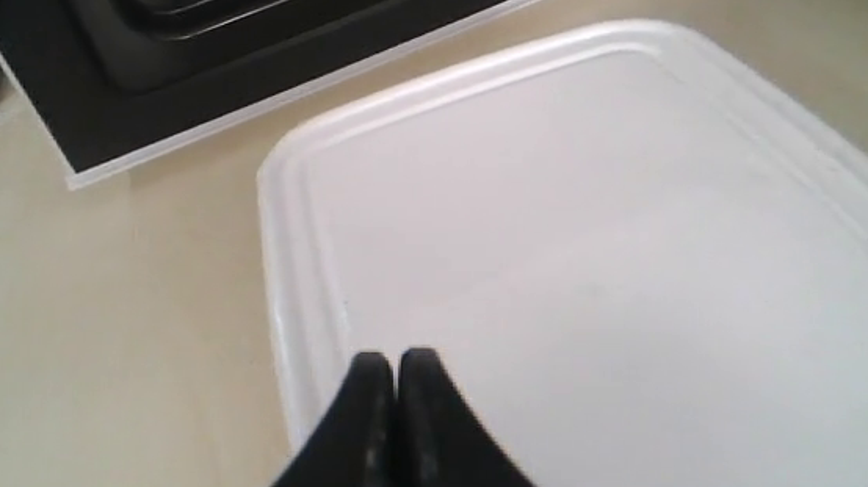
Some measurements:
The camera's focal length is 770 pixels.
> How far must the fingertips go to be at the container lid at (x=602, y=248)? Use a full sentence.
The container lid at (x=602, y=248) sits 5.7 inches from the gripper's fingertips.
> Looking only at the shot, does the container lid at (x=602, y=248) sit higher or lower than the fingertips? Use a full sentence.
The container lid at (x=602, y=248) is higher in the shot.
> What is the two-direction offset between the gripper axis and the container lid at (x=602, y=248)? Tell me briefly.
It's 2.7 inches right and 1.2 inches down.
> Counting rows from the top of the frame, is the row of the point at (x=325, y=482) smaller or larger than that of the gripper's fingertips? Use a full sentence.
The row number is larger for the point at (x=325, y=482).
